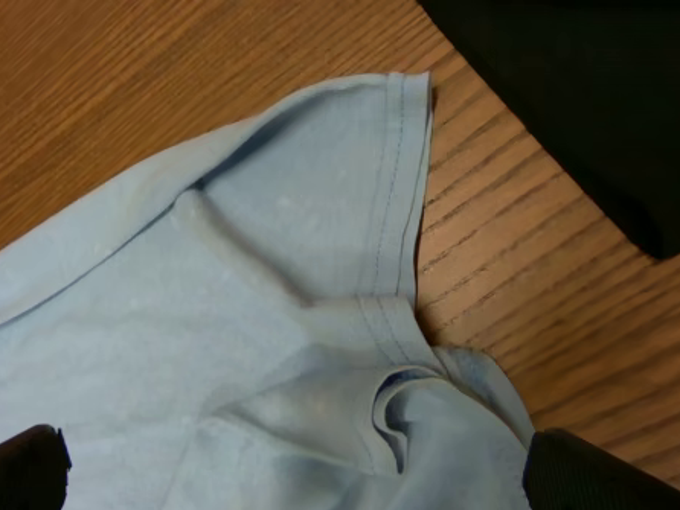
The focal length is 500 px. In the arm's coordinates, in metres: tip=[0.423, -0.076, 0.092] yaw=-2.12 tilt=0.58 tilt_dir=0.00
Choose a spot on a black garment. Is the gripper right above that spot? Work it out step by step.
Black garment: at (641, 84)
Where the gripper would land: (375, 382)
Gap right in the image ≈ 0.087 m
Gap up in the image ≈ 0.101 m
Image right, in the arm's axes = (cos(yaw), sin(yaw)) = (cos(-2.12), sin(-2.12)) = (-0.522, -0.853)
Image up, in the arm's axes = (-sin(yaw), cos(yaw)) = (0.853, -0.522)
Move = gap right × image right + gap up × image up = 0.087 × (-0.522, -0.853) + 0.101 × (0.853, -0.522) = (0.041, -0.127) m
New position = tip + move = (0.423, -0.076) + (0.041, -0.127) = (0.464, -0.203) m
Length of the move = √(0.041² + (-0.127)²) = 0.133 m
Lined up (within 0.02 m)? 0.133 ≥ 0.02, so no
